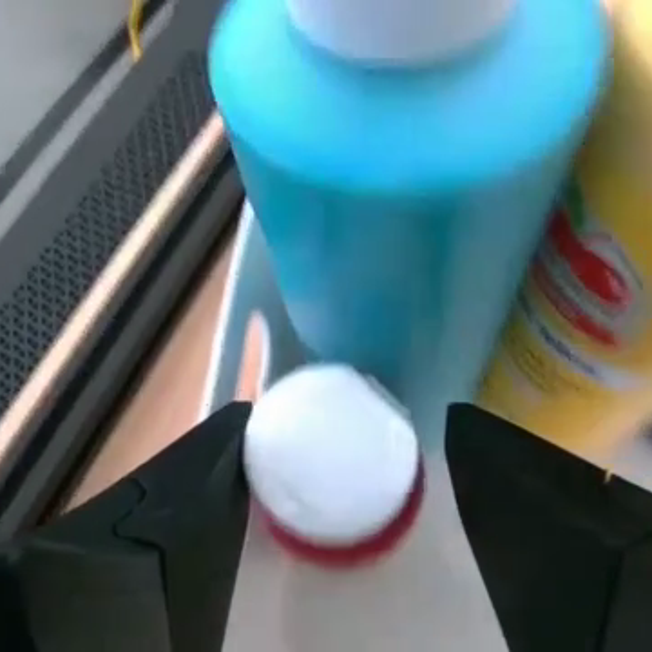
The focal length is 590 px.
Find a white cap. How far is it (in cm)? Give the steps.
Pixel: (328, 442)
Endpoints: (265, 393), (392, 520)
Size in pixels = √((392 - 265)² + (520 - 393)²) = 180 px
Physical size ≈ 2.8 cm
Depth = focal length × physical size / size in pixels = 590 × 2.8 / 180 = 9.2 cm
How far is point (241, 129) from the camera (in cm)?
6.8
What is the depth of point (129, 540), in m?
0.060
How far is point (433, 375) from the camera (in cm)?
11.2
